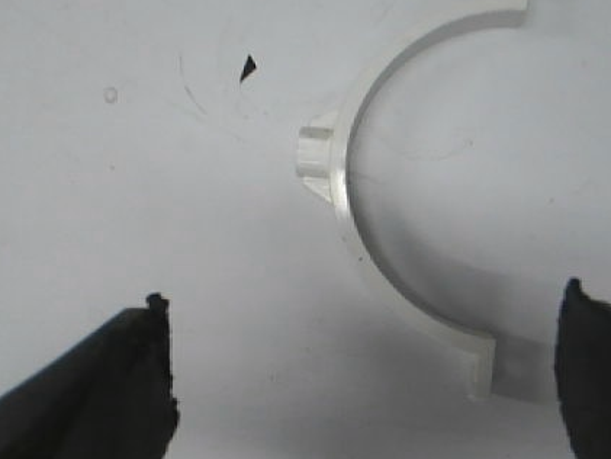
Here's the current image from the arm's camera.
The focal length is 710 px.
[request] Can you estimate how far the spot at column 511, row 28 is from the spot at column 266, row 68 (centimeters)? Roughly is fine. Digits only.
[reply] 9
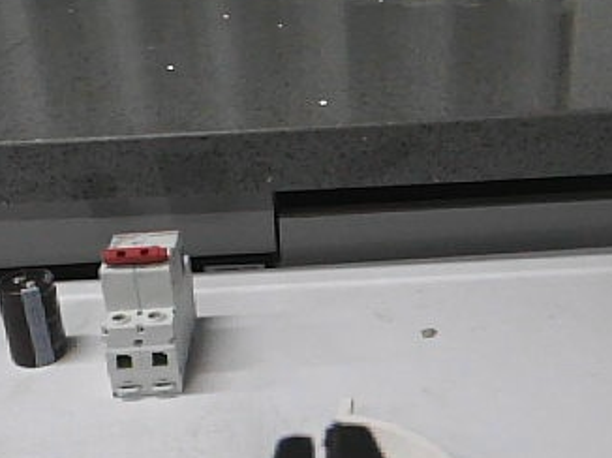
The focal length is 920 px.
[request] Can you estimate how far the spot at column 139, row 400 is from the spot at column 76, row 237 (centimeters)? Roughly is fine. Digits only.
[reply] 15
